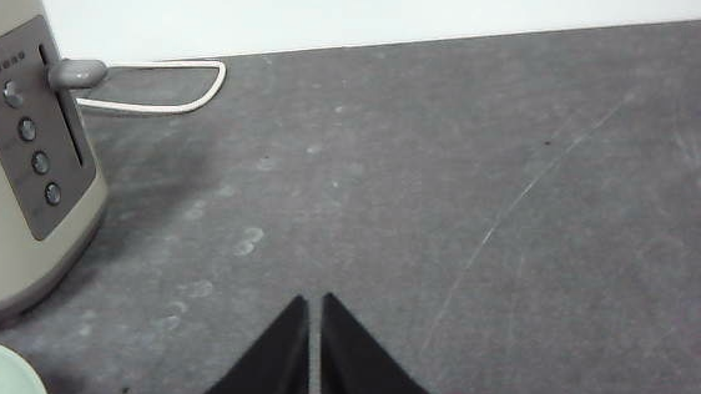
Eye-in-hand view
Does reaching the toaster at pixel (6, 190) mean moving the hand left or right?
left
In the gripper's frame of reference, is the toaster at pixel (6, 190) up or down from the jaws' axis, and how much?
Down: 4.4 centimetres.
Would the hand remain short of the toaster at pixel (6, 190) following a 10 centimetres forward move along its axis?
Yes.
